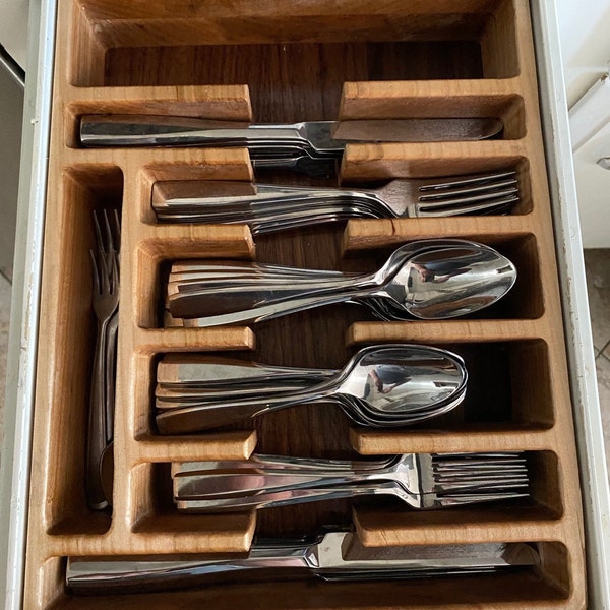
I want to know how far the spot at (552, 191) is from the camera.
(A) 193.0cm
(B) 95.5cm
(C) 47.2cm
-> (C) 47.2cm
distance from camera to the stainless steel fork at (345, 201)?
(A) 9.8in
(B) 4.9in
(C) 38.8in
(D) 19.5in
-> (D) 19.5in
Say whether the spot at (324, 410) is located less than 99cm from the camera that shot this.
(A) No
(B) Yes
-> (B) Yes
